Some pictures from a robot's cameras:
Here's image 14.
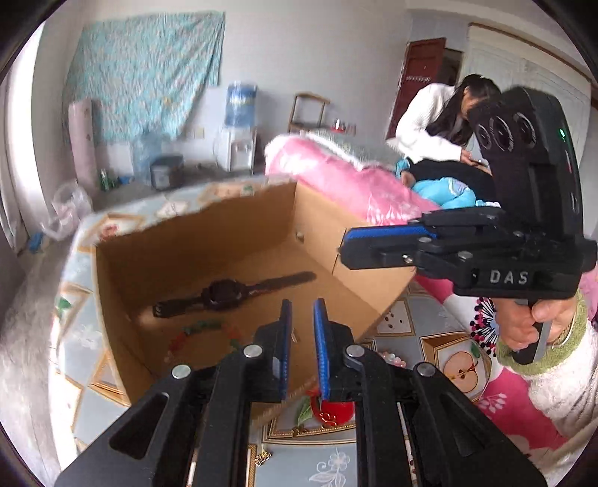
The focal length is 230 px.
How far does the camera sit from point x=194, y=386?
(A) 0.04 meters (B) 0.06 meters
(B) 0.06 meters

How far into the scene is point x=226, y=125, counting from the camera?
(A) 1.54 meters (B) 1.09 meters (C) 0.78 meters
(A) 1.54 meters

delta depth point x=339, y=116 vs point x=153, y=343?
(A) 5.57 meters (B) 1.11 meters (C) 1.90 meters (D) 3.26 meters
(C) 1.90 meters

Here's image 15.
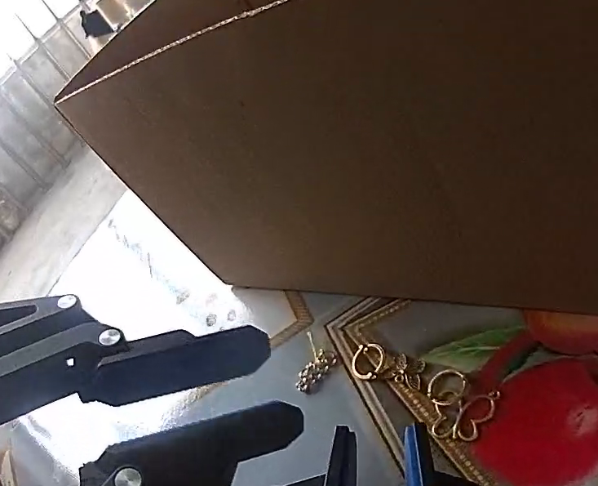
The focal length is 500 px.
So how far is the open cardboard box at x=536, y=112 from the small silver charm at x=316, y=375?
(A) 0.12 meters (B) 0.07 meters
(A) 0.12 meters

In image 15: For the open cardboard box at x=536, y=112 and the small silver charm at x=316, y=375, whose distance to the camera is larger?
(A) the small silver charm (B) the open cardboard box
(A) the small silver charm

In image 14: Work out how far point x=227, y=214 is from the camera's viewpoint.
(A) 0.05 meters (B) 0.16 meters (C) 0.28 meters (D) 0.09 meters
(C) 0.28 meters

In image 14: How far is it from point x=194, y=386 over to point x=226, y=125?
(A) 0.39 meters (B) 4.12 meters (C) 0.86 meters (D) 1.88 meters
(D) 1.88 meters

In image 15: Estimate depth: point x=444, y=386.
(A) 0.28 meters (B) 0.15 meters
(B) 0.15 meters

